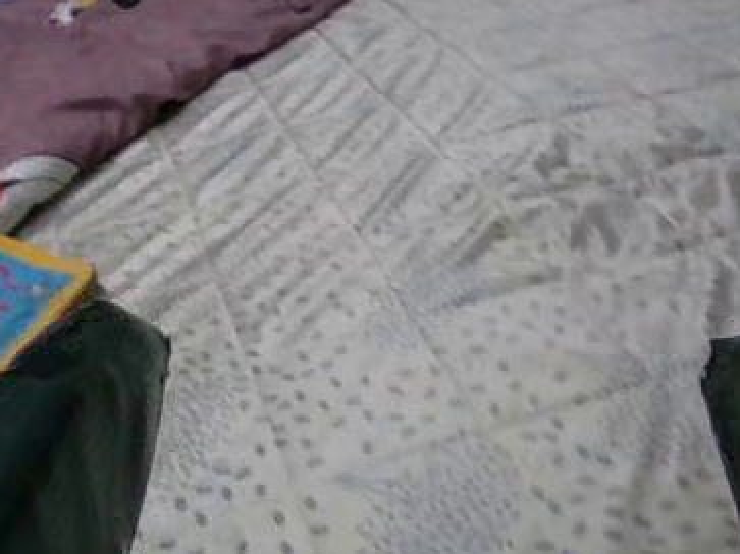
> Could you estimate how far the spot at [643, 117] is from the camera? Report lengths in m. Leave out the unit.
0.661
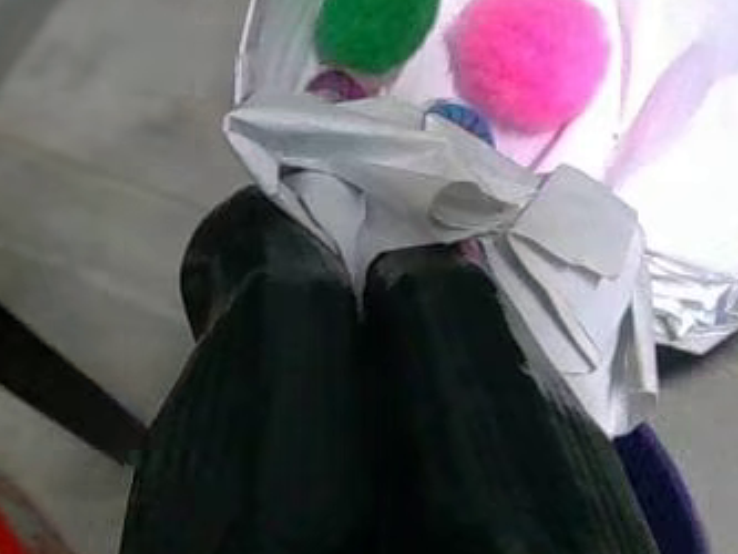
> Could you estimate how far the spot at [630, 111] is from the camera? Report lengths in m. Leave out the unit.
0.129
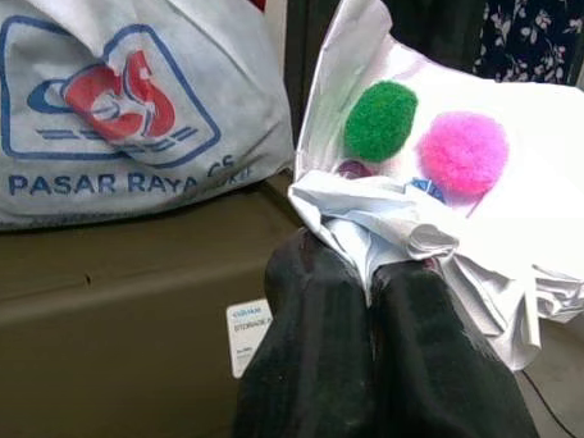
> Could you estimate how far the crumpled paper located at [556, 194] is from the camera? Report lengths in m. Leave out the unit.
0.117
